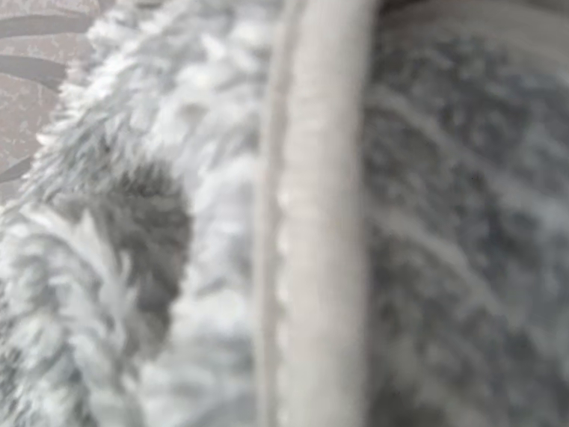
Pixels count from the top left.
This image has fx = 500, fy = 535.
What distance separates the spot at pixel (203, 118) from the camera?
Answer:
About 65 millimeters
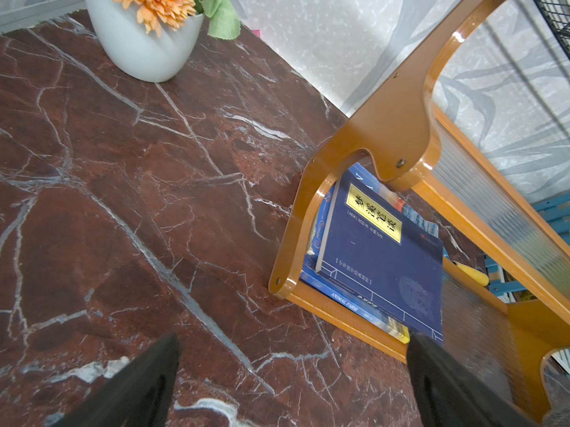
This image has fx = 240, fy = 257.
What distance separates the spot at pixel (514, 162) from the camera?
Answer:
About 490 millimeters
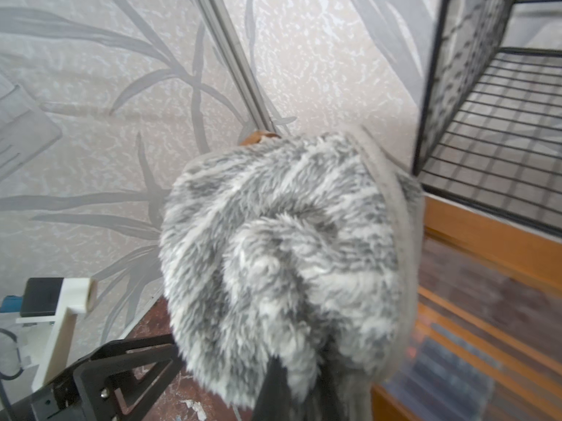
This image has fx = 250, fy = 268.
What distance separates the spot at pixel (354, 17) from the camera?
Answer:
About 323 millimeters
